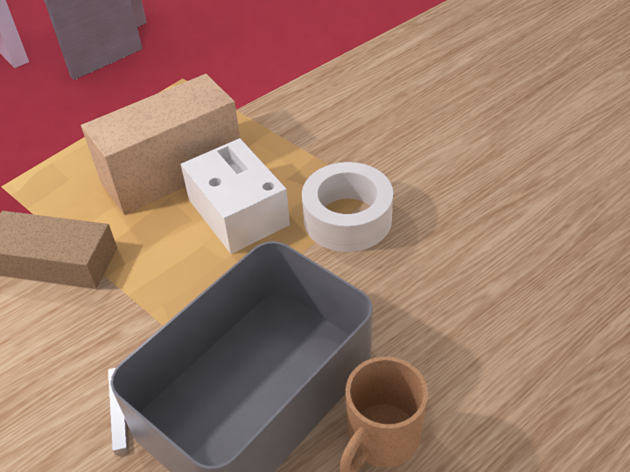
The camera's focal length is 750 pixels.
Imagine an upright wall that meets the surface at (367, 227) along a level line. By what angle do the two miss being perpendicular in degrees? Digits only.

89

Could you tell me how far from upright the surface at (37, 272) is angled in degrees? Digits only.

0

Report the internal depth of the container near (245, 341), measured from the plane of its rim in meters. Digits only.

0.091

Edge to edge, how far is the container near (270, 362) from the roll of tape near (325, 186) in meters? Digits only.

0.087

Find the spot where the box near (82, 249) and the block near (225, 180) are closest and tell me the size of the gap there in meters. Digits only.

0.116

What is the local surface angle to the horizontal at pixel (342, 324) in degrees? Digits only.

89

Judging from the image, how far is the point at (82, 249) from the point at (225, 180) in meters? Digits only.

0.193

